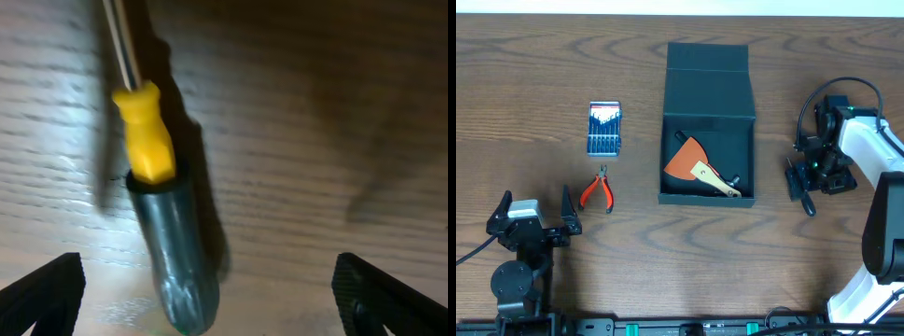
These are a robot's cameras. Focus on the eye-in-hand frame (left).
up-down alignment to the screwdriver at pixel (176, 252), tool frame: 0.011 meters up
